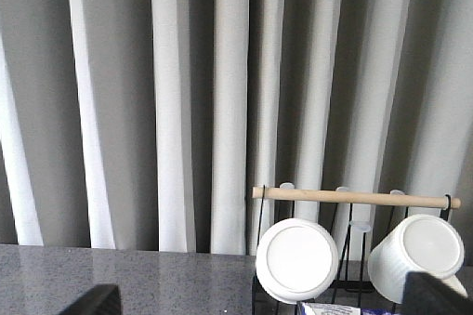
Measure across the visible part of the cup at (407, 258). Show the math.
Actual size ≈ 11.0 cm
Edge pixels: (368, 263), (464, 252)
Size in the image = √((464 - 368)² + (263 - 252)²) = 97 px
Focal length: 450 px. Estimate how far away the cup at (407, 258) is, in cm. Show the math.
Distance = focal length × actual size / size in the image = 450 × 11.0 / 97 = 51.0 cm
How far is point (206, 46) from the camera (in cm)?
63.8
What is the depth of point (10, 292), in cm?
61.1
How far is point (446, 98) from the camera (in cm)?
62.3
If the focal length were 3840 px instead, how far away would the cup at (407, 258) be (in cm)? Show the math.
Distance = focal length × actual size / size in the image = 3840 × 11.0 / 97 = 435.5 cm
